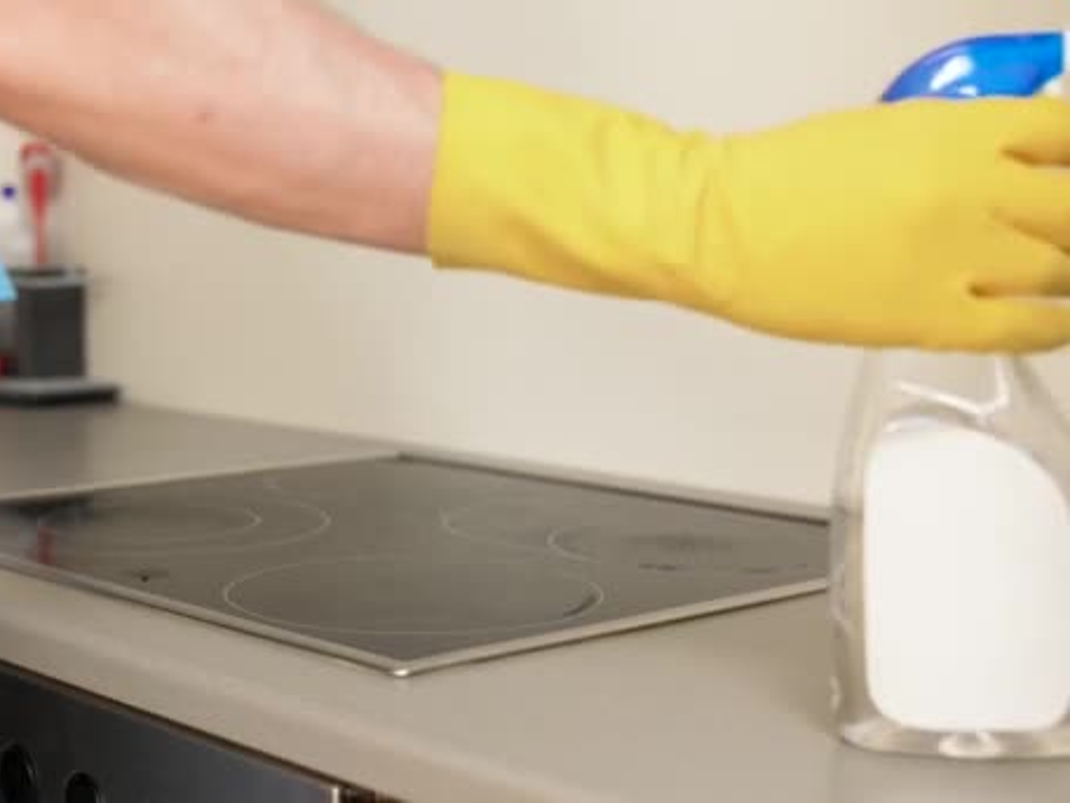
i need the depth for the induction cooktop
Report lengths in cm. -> 194 centimetres
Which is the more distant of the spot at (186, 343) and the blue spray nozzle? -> the spot at (186, 343)
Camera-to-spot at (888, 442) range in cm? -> 150 centimetres
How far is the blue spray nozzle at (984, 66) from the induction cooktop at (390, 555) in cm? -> 63 centimetres
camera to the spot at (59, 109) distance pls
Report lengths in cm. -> 151 centimetres
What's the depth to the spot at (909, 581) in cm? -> 148 centimetres
